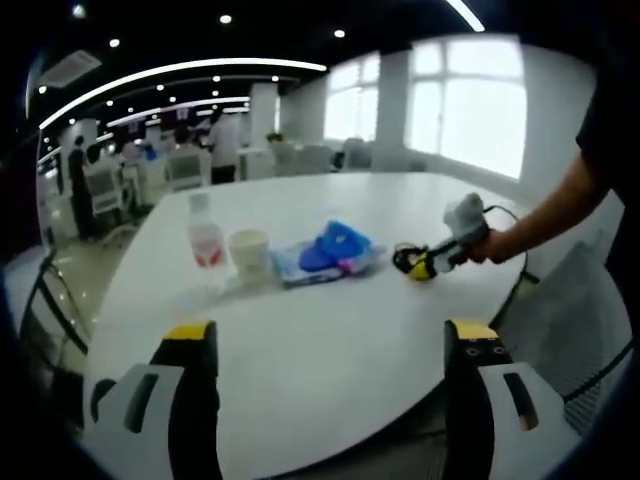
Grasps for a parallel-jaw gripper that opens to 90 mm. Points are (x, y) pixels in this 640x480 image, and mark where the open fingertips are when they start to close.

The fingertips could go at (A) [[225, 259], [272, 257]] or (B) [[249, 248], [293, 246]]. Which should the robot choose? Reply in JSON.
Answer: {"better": "A", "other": "finger_hits_object"}

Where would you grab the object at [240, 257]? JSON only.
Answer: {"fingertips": [[225, 256], [273, 248]]}

